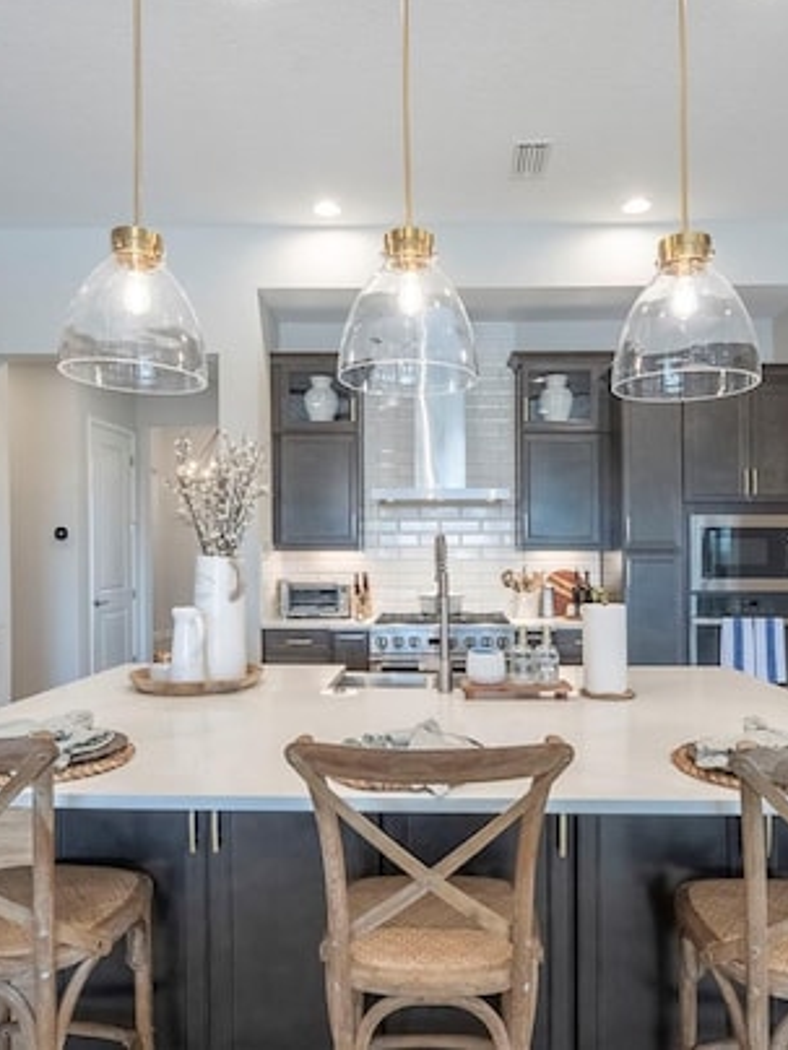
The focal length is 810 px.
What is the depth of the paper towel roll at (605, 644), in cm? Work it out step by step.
Edges: (604, 602), (606, 697)
True size ≈ 28.0 cm
Size in the image = √((606 - 604)² + (697 - 602)²) = 95 px
Distance from the camera = focal length × true size / size in the image = 810 × 28.0 / 95 = 238.7 cm
